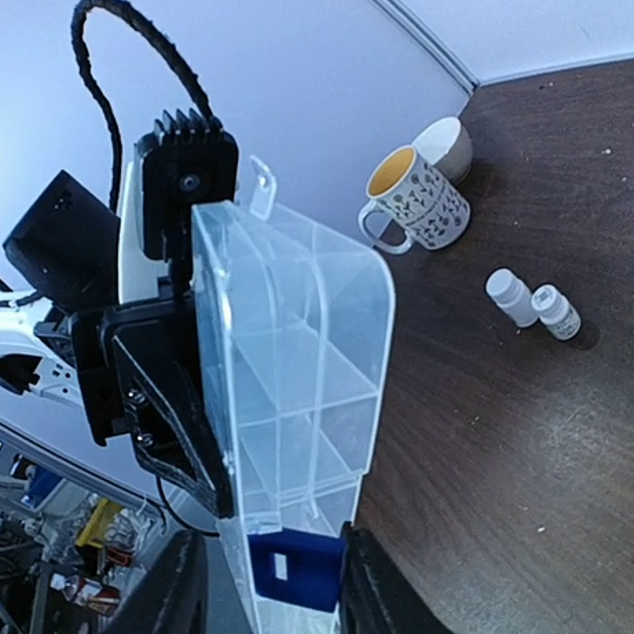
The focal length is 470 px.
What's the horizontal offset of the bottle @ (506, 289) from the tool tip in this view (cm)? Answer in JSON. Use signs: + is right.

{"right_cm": 21.4}

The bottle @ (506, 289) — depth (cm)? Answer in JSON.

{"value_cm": 37.9}

